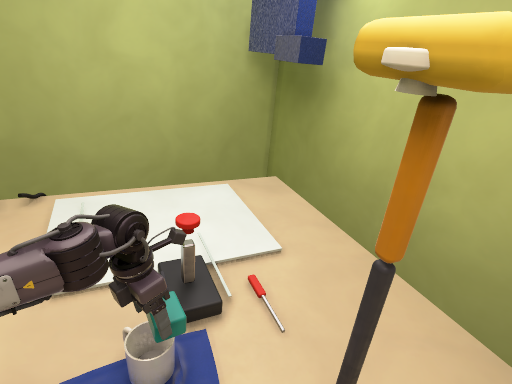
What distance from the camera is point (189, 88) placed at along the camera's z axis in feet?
7.370

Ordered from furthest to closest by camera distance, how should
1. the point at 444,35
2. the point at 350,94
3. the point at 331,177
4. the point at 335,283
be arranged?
the point at 331,177 > the point at 350,94 > the point at 335,283 > the point at 444,35

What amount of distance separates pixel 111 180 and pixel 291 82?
4.998 feet

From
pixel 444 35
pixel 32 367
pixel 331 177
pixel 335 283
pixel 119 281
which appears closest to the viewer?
pixel 444 35

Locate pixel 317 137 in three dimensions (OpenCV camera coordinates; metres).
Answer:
(0.414, -0.367, 2.083)

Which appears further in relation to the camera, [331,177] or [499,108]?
[331,177]

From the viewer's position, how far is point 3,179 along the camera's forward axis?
2008 mm

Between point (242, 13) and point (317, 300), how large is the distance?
2040 mm

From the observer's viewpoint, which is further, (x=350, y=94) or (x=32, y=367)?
(x=350, y=94)

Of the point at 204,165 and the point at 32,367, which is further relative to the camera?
the point at 204,165

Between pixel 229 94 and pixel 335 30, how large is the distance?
2.954ft

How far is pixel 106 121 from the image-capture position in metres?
2.114

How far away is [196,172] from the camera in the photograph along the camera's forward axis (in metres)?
2.545

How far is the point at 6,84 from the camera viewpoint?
1.815m

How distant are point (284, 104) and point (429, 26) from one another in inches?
87.62

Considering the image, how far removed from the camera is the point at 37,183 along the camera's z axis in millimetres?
2099

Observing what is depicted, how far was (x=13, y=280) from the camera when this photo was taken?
14.36 inches

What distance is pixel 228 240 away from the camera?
1145 millimetres

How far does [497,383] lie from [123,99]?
2282 mm

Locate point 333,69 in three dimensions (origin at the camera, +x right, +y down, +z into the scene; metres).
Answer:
(0.469, -0.741, 1.871)

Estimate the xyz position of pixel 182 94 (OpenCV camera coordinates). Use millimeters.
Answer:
(-533, -707, 2244)

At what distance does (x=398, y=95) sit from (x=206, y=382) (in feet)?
4.664

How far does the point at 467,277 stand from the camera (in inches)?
49.52
